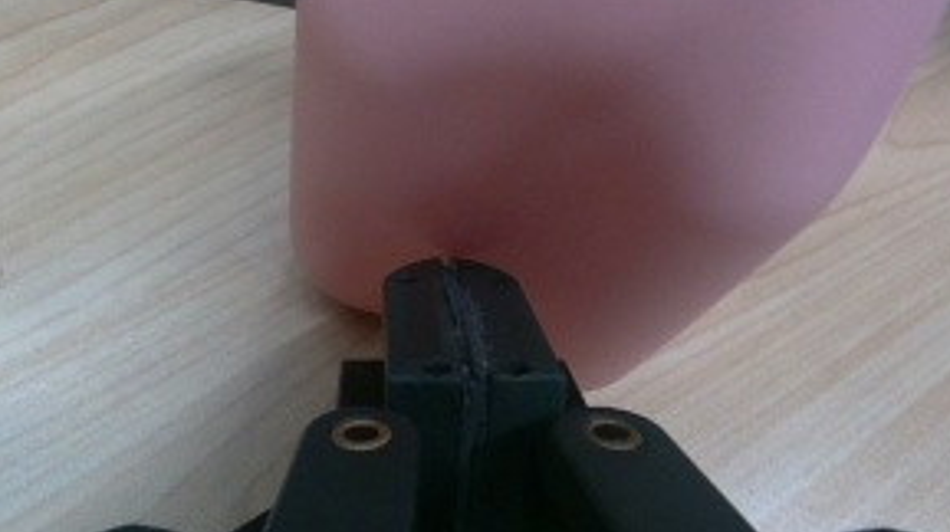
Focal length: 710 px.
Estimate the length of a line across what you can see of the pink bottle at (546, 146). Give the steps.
Physical span ≈ 7.6 cm
Edges: (294, 146), (866, 146)
Apparent span = 866 − 294 = 572 px
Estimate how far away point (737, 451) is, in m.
0.128
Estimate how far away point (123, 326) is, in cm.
12.7
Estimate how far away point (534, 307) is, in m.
0.099
